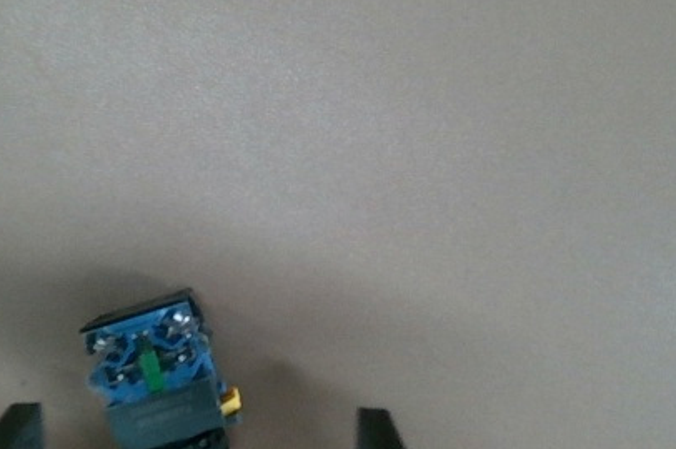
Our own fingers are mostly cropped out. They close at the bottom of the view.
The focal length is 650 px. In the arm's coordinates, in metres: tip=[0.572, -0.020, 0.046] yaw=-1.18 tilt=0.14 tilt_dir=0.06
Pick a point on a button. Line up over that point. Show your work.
Button: at (162, 438)
Spot straight below the gripper: (205, 404)
Gap right in the image ≈ -0.013 m
Gap up in the image ≈ -0.010 m
Image right, in the arm's axes = (cos(yaw), sin(yaw)) = (cos(-1.18), sin(-1.18)) = (0.381, -0.925)
Image up, in the arm's axes = (-sin(yaw), cos(yaw)) = (0.925, 0.381)
Move = gap right × image right + gap up × image up = -0.013 × (0.381, -0.925) + (-0.010) × (0.925, 0.381) = (-0.014, 0.008) m
New position = tip + move = (0.572, -0.020) + (-0.014, 0.008) = (0.558, -0.012) m
Length of the move = √((-0.014)² + 0.008²) = 0.016 m
Lined up before the move (within 0.02 m)? 0.016 < 0.02, so yes
